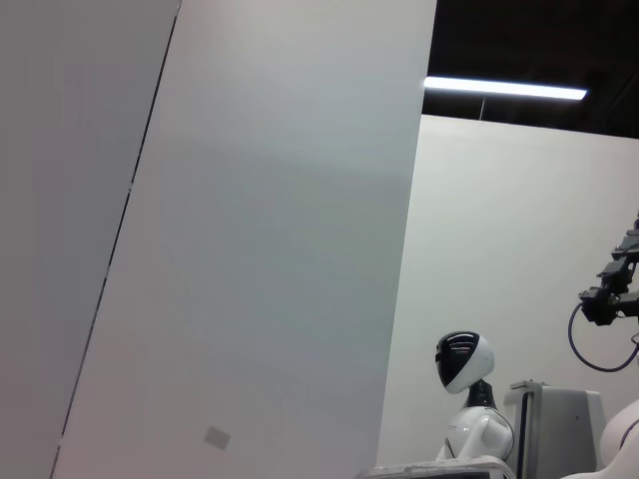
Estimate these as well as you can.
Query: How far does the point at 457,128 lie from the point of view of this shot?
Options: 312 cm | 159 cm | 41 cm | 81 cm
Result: 312 cm
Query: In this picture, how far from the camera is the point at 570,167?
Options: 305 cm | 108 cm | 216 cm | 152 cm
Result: 305 cm
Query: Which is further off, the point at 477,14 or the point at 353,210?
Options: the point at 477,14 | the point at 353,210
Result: the point at 477,14
